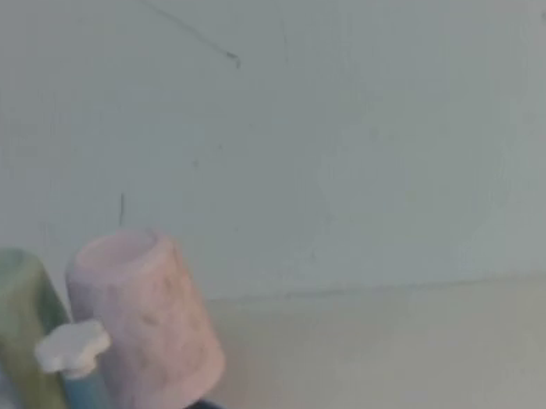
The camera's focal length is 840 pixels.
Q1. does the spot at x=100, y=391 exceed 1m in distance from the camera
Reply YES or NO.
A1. NO.

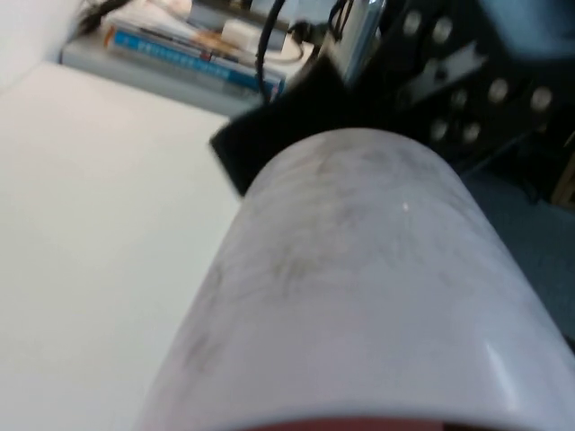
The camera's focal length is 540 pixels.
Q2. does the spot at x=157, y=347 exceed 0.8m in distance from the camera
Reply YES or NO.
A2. NO.

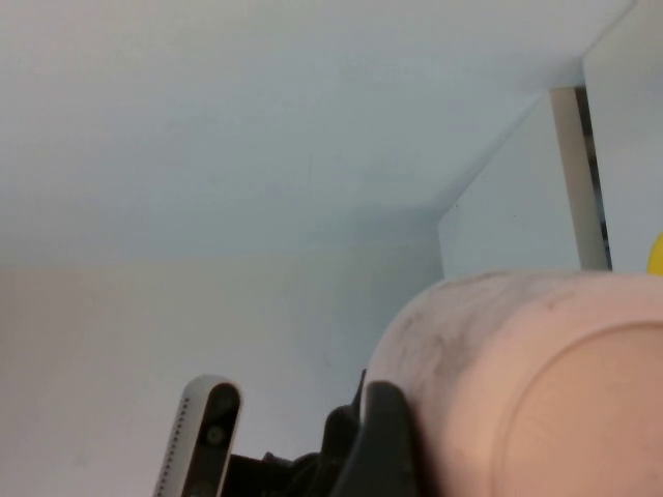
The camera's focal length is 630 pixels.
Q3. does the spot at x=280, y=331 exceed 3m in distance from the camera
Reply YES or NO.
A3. NO.

